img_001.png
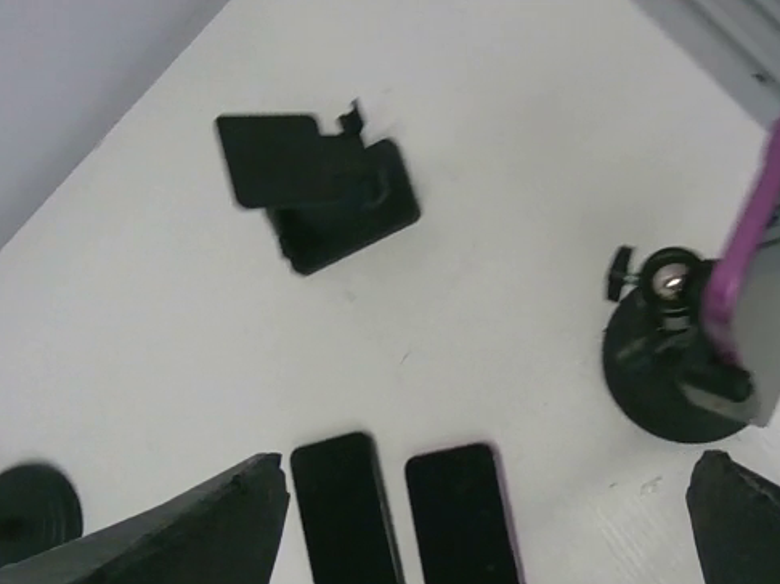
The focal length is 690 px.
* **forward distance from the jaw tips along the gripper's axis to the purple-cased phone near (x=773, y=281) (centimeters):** 8
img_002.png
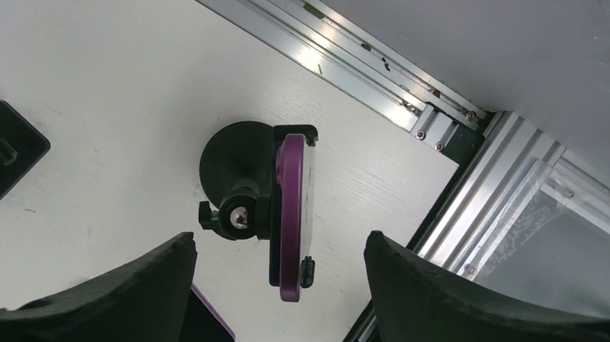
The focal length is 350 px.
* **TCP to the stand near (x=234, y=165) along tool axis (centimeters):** 19
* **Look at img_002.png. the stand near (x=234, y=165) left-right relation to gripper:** left
